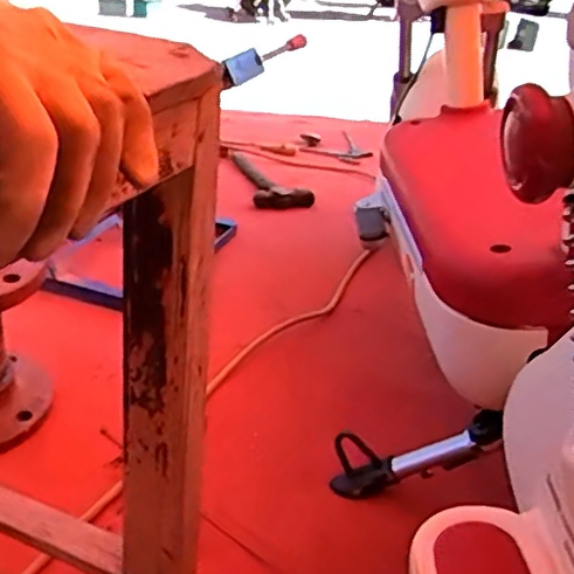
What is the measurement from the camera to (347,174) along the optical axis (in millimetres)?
1765

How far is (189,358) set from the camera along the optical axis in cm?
45.2

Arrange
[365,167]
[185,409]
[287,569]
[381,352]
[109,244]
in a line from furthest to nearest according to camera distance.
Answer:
[365,167], [109,244], [381,352], [287,569], [185,409]

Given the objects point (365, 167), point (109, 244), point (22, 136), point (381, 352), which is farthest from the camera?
point (365, 167)

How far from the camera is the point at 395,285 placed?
1173mm

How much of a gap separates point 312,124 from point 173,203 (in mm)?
1983

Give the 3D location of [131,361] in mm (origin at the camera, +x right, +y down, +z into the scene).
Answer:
(-98, 47, 463)

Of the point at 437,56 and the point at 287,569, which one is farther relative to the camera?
the point at 437,56

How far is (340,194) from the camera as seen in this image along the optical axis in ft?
5.400

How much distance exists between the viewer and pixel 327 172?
5.938 ft

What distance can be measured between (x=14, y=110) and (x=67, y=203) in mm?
37

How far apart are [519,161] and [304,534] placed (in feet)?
1.568

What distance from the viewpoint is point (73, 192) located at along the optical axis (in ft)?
0.830

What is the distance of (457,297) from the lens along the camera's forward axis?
683 millimetres

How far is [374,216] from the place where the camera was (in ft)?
3.271

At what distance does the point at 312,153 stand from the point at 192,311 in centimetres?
150.5

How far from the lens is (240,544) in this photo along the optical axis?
0.728 m

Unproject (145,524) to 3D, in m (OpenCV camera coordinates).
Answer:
(-0.099, 0.165, 0.517)

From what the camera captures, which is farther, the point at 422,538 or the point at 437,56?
the point at 437,56

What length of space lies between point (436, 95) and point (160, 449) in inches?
34.09

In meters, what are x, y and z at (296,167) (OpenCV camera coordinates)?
(0.023, -0.297, 1.830)

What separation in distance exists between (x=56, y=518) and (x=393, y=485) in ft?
1.193

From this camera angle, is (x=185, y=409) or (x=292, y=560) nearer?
(x=185, y=409)
